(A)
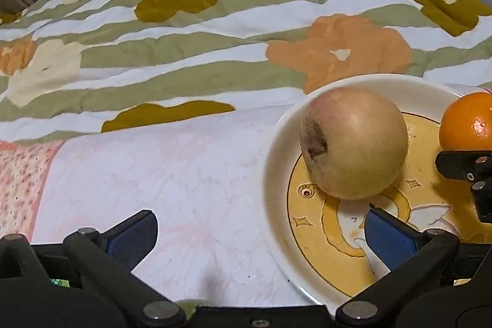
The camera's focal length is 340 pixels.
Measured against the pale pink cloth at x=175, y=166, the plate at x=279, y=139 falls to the right in the image.
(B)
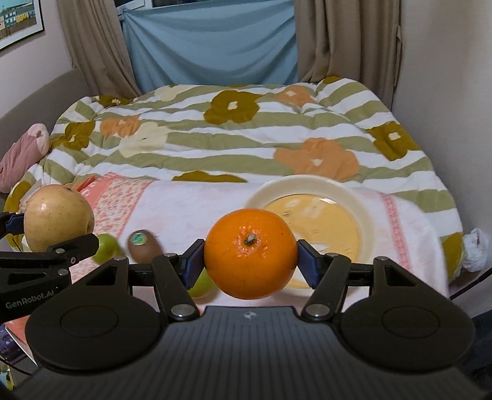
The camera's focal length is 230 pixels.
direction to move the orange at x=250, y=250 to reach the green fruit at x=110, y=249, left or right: left
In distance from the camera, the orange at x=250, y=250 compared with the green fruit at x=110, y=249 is closer.
